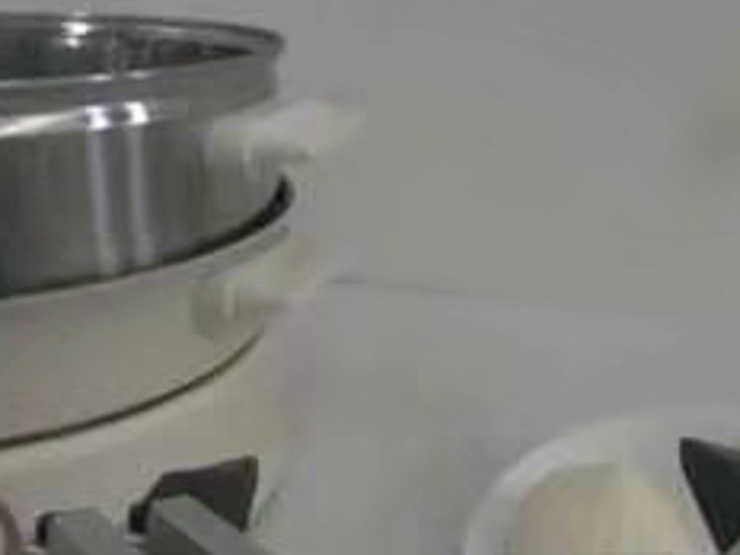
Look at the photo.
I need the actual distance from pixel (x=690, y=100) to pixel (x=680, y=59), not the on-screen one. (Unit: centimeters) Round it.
Looks like 3 cm.
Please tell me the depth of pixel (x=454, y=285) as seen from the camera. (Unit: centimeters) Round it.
I'd say 80 cm.
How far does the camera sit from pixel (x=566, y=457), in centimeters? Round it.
52 cm, roughly.
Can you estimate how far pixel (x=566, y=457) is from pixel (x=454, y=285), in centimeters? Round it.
Roughly 29 cm in a straight line.
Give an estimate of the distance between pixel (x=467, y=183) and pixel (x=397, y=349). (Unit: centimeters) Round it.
That's roughly 14 cm.
